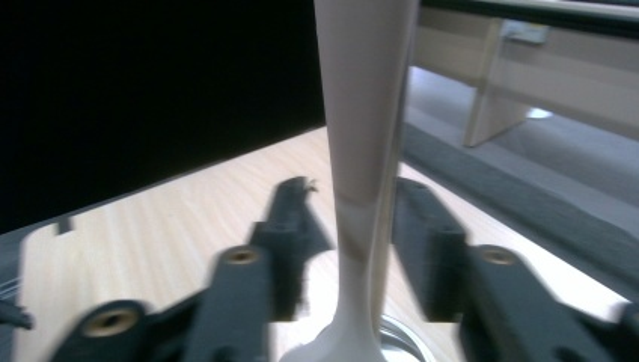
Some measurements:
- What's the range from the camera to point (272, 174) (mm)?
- 584 mm from the camera.
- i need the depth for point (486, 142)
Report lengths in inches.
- 72.4 in or so.
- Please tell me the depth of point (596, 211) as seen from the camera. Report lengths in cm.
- It's about 139.4 cm away.
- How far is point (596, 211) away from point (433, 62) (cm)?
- Best guess: 102.0 cm.
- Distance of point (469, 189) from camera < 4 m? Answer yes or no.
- yes
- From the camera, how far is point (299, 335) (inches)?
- About 13.9 in from the camera.
